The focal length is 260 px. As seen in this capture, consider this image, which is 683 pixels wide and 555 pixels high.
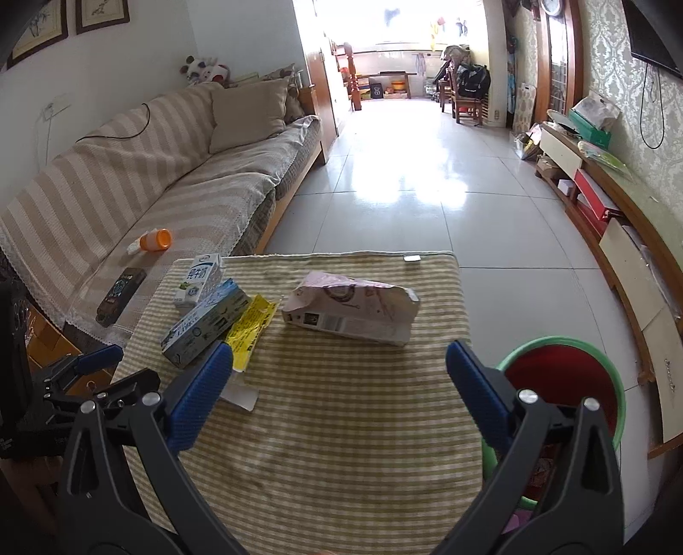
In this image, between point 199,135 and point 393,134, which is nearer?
point 199,135

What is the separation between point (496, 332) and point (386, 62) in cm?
435.9

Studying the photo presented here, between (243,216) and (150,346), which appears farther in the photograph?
(243,216)

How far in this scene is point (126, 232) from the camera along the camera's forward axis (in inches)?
32.59

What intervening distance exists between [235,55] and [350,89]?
206.7 centimetres

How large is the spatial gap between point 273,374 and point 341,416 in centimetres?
9.8

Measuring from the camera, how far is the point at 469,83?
6.402ft

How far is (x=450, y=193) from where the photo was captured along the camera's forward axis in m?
1.339

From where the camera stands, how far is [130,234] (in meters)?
0.809

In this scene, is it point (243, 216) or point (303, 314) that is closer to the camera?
point (303, 314)

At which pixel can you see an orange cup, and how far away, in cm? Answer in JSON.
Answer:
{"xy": [157, 239], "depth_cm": 61.2}

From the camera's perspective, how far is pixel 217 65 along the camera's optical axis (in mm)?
1349

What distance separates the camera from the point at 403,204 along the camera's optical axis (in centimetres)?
130.8

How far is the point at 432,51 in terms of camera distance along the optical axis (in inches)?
117.27

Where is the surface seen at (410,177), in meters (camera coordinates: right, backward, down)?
(0.438, -1.519, -0.558)

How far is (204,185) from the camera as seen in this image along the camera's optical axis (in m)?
0.940

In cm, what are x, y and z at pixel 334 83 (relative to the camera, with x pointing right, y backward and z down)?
(-5.1, -217.6, -184.7)

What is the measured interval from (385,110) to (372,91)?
1.125 m

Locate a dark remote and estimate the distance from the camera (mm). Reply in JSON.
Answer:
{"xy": [121, 290], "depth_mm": 506}
